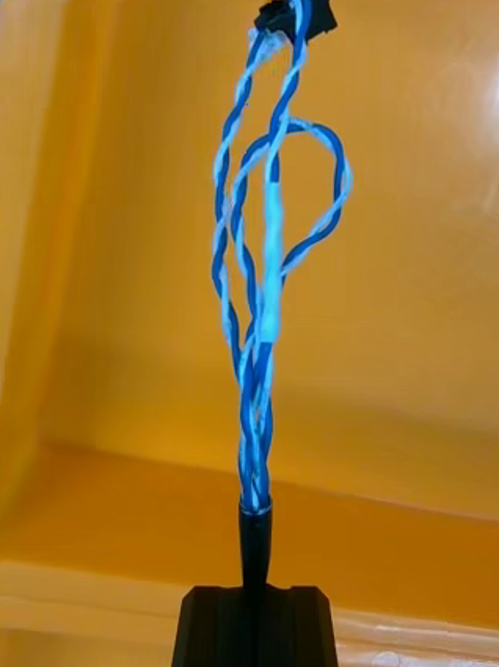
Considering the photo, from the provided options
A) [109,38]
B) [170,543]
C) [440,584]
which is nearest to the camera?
[109,38]

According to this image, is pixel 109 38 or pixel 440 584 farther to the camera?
pixel 440 584

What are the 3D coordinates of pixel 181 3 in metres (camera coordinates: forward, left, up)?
(0.205, 0.023, 0.112)

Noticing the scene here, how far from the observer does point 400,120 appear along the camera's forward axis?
22.6 centimetres

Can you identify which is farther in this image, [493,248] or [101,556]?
[493,248]

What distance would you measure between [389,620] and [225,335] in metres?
0.127

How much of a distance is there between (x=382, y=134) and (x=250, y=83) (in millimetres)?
54

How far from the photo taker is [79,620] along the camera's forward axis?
0.225m

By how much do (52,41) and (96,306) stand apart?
0.370 feet

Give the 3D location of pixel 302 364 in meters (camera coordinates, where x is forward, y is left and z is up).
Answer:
(0.264, -0.022, -0.013)

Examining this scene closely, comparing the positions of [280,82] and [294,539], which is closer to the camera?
[280,82]

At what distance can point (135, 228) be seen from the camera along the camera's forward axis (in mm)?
234

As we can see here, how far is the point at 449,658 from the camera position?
25.0 cm

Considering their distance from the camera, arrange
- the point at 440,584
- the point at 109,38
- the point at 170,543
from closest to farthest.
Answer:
the point at 109,38 < the point at 170,543 < the point at 440,584

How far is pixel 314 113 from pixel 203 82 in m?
0.042

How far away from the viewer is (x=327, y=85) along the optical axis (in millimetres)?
219

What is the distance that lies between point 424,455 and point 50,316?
176mm

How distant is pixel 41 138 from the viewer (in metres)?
0.162

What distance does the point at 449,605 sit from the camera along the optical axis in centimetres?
25.1

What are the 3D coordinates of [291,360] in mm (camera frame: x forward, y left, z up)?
(263, -18, -11)

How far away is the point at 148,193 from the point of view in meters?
0.230

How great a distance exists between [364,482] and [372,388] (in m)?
0.049

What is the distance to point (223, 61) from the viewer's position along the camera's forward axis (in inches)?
8.40
